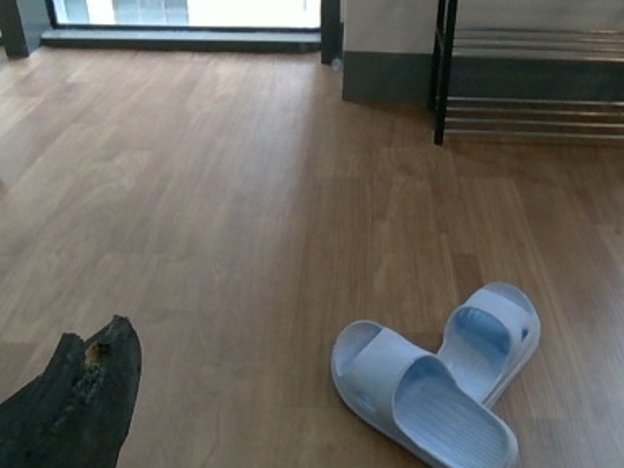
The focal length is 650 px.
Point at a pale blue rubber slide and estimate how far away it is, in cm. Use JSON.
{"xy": [393, 384], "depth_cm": 67.0}
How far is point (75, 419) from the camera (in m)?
0.080
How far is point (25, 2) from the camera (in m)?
1.692
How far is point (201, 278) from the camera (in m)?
0.915
